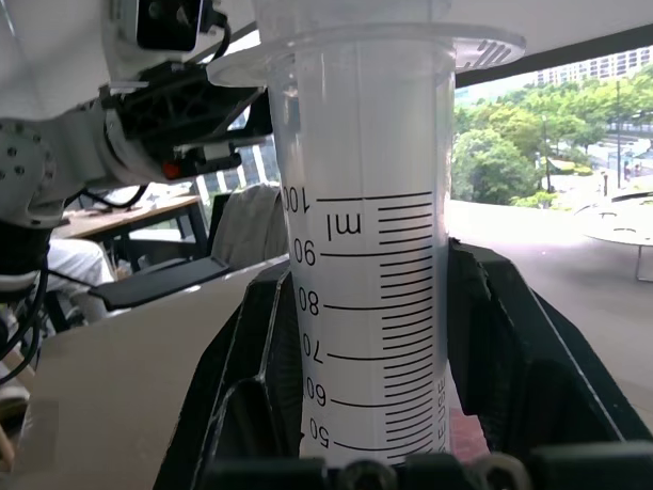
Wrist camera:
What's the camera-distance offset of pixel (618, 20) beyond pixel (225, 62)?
approximately 53.7 centimeters

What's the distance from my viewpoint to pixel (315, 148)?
approximately 7.5 centimeters

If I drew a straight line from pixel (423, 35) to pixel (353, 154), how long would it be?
approximately 2.3 centimeters

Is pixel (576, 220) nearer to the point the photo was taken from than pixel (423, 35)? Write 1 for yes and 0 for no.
0

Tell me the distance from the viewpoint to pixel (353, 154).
approximately 7.3 centimeters

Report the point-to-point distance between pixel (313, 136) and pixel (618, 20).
approximately 76.1 centimeters

